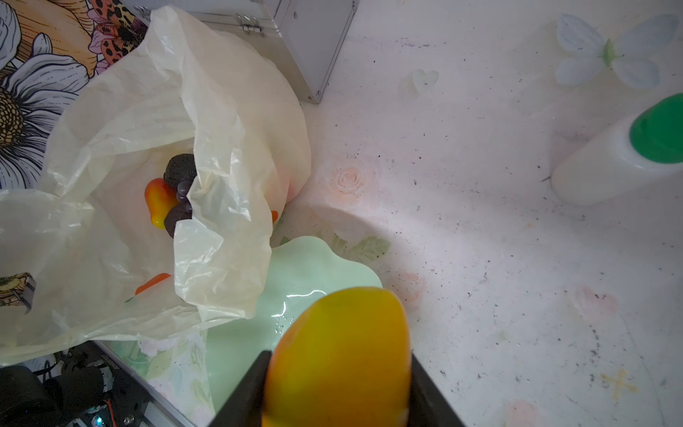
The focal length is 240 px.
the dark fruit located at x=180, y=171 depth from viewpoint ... 35 cm
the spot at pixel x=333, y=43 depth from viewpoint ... 34 cm
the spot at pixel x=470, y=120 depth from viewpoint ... 29 cm
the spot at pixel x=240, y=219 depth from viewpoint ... 17 cm
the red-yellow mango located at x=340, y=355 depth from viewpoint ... 7 cm
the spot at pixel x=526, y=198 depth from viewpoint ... 26 cm
